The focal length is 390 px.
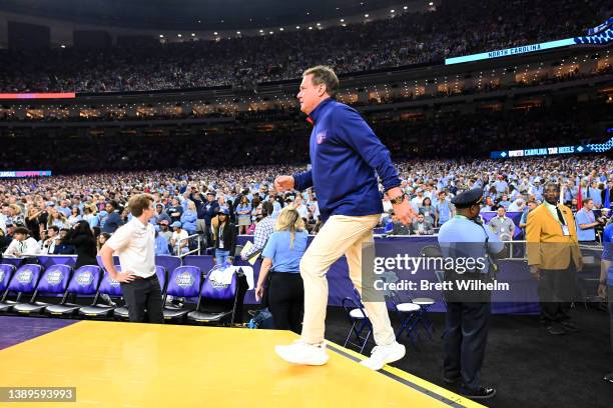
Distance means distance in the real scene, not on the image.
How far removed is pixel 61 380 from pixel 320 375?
142 centimetres

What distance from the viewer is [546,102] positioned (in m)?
32.8

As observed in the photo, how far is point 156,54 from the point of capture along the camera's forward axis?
4316cm

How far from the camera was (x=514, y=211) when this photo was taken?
32.6 ft

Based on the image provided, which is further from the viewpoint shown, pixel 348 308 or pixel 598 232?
pixel 598 232

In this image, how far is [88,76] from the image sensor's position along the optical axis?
40.3 metres

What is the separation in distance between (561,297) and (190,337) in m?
5.46

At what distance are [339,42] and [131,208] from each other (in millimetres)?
40402

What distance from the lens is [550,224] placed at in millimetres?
5312

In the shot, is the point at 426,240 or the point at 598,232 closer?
the point at 426,240

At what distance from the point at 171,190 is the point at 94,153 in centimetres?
2763

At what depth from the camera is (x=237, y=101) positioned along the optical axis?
4212 centimetres

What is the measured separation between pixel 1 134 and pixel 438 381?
48712 mm

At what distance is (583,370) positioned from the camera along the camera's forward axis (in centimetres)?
442

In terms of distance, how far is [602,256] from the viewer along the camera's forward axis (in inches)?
234

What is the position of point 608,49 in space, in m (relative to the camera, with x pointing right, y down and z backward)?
(21.60, -11.07, -28.00)

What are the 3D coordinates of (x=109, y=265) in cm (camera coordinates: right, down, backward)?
(-190, 59, -378)

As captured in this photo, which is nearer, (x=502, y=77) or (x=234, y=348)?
(x=234, y=348)

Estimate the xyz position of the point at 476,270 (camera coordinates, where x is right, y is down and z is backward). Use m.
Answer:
(1.75, 0.69, -4.04)

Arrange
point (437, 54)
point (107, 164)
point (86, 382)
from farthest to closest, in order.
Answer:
point (107, 164) → point (437, 54) → point (86, 382)

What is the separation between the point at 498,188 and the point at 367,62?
1009 inches

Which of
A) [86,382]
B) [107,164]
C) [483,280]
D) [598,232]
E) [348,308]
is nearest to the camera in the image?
[86,382]

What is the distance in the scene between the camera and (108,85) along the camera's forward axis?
130ft
